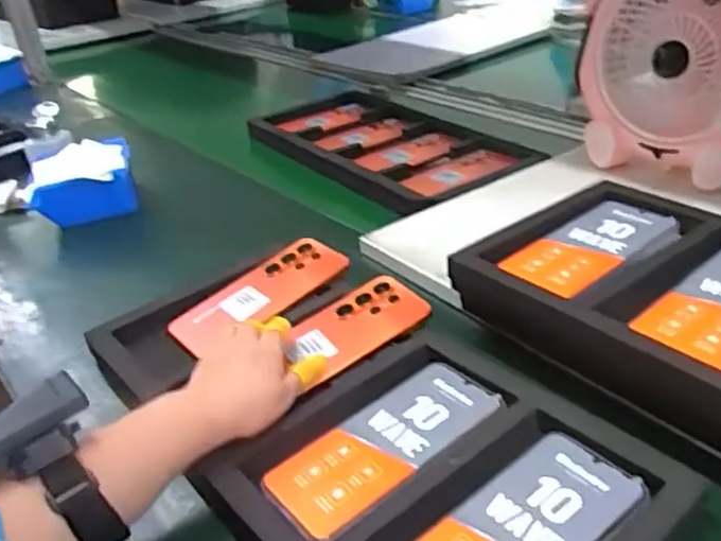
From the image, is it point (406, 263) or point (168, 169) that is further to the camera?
point (168, 169)

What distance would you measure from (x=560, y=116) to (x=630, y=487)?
2.698 feet

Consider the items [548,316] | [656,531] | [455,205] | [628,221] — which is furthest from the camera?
[455,205]

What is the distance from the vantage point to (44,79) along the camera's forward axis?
1613 mm

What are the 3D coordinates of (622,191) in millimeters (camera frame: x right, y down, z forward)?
(255, -77, 664)

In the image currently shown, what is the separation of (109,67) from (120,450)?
1.587 meters

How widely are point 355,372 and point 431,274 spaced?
17.3 centimetres

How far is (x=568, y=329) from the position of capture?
1.633 feet

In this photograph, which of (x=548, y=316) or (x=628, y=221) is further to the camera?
(x=628, y=221)

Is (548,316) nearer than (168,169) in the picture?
Yes

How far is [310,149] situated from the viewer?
3.418 ft

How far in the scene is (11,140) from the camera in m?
1.219

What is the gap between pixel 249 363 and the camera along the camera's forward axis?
51.6 cm

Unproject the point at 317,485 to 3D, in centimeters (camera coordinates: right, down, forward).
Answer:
(-2.9, 14.5, 47.5)

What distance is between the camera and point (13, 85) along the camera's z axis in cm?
157.4

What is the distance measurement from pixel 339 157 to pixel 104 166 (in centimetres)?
31.1

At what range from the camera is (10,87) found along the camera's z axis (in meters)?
1.573

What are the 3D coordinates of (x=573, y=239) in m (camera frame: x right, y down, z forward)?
(0.188, -0.028, 0.609)

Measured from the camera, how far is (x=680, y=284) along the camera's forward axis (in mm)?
523

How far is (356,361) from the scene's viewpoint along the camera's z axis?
0.568 m

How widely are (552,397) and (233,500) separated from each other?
23.4 cm

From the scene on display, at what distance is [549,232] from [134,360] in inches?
15.52

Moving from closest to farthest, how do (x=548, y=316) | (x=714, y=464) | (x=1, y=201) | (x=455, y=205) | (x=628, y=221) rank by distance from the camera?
(x=714, y=464)
(x=548, y=316)
(x=628, y=221)
(x=455, y=205)
(x=1, y=201)
